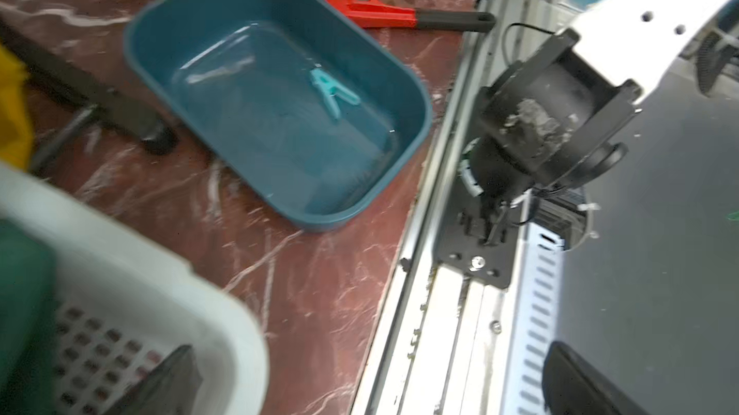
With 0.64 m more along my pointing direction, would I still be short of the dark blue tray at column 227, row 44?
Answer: no
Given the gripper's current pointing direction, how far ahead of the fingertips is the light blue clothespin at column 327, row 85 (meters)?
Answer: 0.287 m
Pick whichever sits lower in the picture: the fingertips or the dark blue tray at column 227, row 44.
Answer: the fingertips
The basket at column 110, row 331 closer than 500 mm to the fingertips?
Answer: yes
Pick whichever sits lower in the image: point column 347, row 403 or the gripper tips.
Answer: point column 347, row 403
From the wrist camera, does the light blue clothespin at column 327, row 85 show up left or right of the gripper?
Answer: left
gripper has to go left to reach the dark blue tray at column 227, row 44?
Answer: yes
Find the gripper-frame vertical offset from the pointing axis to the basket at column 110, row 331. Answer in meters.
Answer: down: 0.120 m
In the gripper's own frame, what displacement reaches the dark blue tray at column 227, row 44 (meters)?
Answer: left: 0.148 m, up: 0.028 m and forward: 0.314 m
